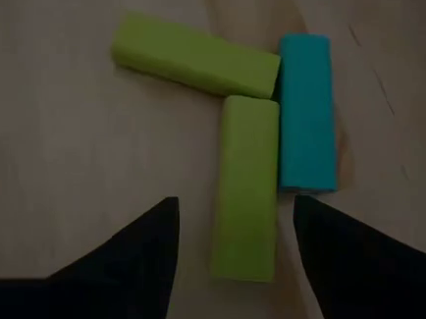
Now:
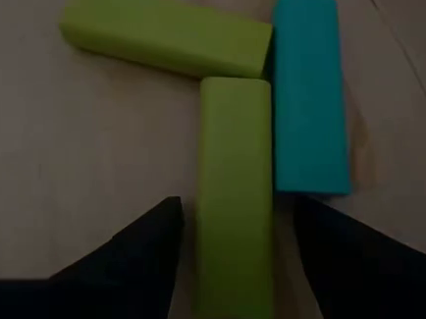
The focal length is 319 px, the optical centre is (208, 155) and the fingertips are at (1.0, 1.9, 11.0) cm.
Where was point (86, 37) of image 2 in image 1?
[132, 59]
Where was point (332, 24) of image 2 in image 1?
[325, 58]
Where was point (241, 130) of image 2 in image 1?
[256, 139]
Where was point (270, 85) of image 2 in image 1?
[279, 105]
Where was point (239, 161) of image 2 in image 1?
[253, 163]
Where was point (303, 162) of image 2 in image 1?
[302, 165]
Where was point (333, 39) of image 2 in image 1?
[326, 71]
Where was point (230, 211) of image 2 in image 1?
[243, 201]
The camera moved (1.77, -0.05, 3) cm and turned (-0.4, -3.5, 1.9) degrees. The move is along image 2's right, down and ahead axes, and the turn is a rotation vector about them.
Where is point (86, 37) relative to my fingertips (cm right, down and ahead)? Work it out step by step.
Same point in image 1: (132, 59)
Lens distortion: small
Corrected for the turn = (132, 59) rotated by (0.4, 3.5, -1.9) degrees = (149, 60)
Disparity in x = 149 − 86 = 63 px
Pixels from centre = 149 − 208 = -59 px
Depth = (focal length × move right − pixels from centre × move ahead) ÷ disparity = (319 × 1.77 − (-59) × 3) ÷ 63 = (564.63 − (-177)) ÷ 63 = 741.63 ÷ 63 = 11.8 cm
Right of the camera = (x − centre x) × depth ÷ focal length = (86 − 208) × 11.8 ÷ 319 = -4.5 cm
Down from the camera = (y − centre y) × depth ÷ focal length = (37 − 155) × 11.8 ÷ 319 = -4.4 cm
Offset = (right, down, depth) − fingertips = (-4.5, -4.4, 11.8) − (1.0, 1.9, 11.0) = (-5.5, -6.3, 0.8) cm
Between the fingers? no
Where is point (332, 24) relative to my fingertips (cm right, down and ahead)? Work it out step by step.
Same point in image 1: (325, 58)
Lens distortion: small
Corrected for the turn = (325, 58) rotated by (0.4, 3.5, -1.9) degrees = (344, 49)
Disparity in y = 49 − 24 = 25 px
Pixels from centre = 49 − 155 = -106 px
Depth = (focal length × move down − pixels from centre × move ahead) ÷ disparity = (319 × (-0.05) − (-106) × 3) ÷ 25 = (-15.95 − (-318)) ÷ 25 = 302.05 ÷ 25 = 12.1 cm
Right of the camera = (x − centre x) × depth ÷ focal length = (332 − 208) × 12.1 ÷ 319 = 4.7 cm
Down from the camera = (y − centre y) × depth ÷ focal length = (24 − 155) × 12.1 ÷ 319 = -5.0 cm
Offset = (right, down, depth) − fingertips = (4.7, -5.0, 12.1) − (1.0, 1.9, 11.0) = (3.7, -6.9, 1.1) cm
Between the fingers? no
